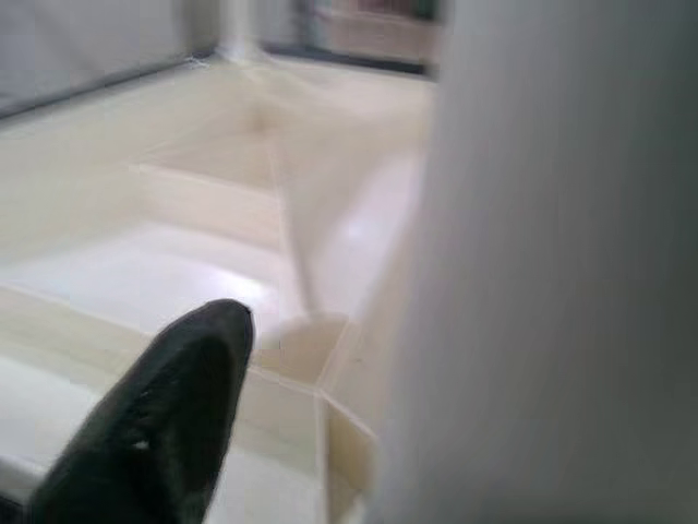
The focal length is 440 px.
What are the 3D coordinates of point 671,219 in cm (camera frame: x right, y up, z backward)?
(5.9, 0.7, -8.1)

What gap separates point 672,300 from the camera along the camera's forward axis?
3.19 inches

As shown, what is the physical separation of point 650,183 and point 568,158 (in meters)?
0.01

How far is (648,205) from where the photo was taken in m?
0.08

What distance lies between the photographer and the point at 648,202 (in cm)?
8.2

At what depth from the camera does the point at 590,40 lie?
8.8 cm

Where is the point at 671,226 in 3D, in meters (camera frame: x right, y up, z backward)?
(0.059, 0.005, -0.081)

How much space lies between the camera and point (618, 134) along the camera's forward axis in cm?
8.4

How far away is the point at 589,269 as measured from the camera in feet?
0.28

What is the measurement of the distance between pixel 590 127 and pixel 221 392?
0.283ft

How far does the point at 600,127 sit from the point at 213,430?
0.09 m

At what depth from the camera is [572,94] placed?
0.09m

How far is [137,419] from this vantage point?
2.40 inches

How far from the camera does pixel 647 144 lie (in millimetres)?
82

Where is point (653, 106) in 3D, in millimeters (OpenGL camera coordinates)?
(56, 28, -82)

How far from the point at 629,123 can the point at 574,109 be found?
10mm
